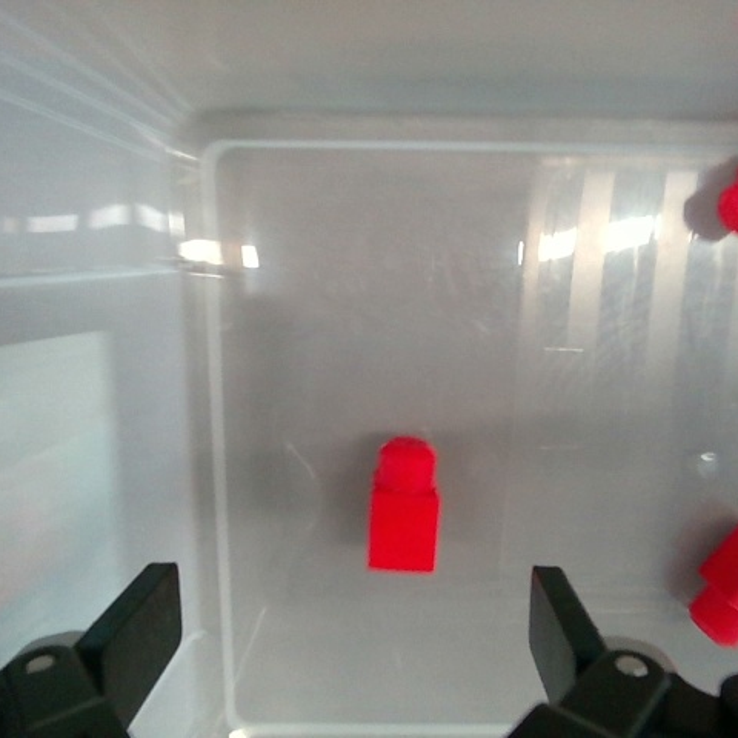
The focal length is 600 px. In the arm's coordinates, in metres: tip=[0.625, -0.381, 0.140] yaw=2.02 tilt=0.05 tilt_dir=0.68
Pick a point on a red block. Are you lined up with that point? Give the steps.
Red block: at (406, 498)
Where the gripper would land: (368, 461)
Offset right in the image ~ 0.017 m
Offset up in the image ~ -0.006 m
Image right, in the arm's axes = (cos(yaw), sin(yaw)) = (cos(2.02), sin(2.02)) = (-0.434, 0.901)
Image up, in the arm's axes = (-sin(yaw), cos(yaw)) = (-0.901, -0.434)
Move = offset right * image right + offset up * image up = 0.017 * (-0.434, 0.901) + (-0.006) * (-0.901, -0.434) = (-0.002, 0.018) m
Target = tip + move = (0.625, -0.381) + (-0.002, 0.018) = (0.623, -0.363) m
Distance to move = sqrt((-0.002)**2 + 0.018**2) = 0.018 m
Lined up (within 0.02 m)? 0.018 < 0.02, so yes
